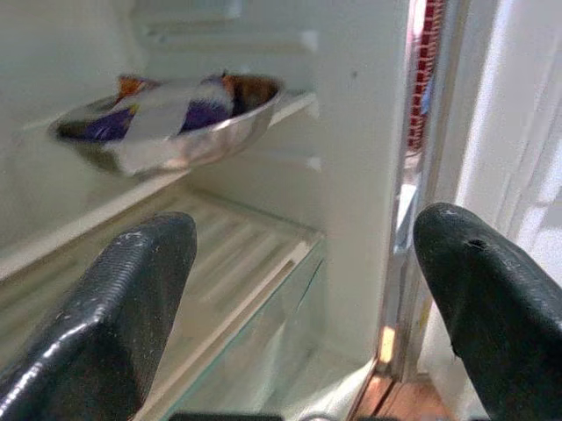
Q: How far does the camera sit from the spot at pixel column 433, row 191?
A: 34.6 centimeters
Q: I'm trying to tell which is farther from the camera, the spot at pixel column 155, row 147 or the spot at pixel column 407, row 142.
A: The spot at pixel column 407, row 142
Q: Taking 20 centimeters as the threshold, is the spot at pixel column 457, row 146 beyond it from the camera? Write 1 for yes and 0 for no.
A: 1
